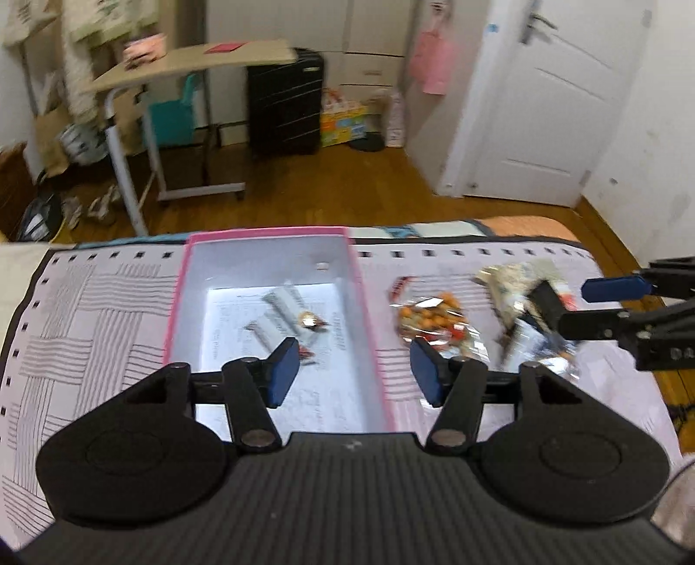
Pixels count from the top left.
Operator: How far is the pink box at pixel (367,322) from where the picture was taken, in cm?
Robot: It's roughly 31.7 centimetres from the lens.
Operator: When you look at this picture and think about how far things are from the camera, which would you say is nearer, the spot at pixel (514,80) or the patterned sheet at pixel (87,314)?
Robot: Closer: the patterned sheet at pixel (87,314)
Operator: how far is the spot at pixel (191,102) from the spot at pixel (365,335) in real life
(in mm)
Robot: Somewhere around 1375 millimetres.
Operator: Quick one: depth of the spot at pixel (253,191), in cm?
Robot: Roughly 131.3 centimetres from the viewpoint.
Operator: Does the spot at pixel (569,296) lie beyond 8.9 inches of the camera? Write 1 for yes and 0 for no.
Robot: 1
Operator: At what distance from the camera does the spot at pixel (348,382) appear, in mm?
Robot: Its depth is about 374 millimetres.
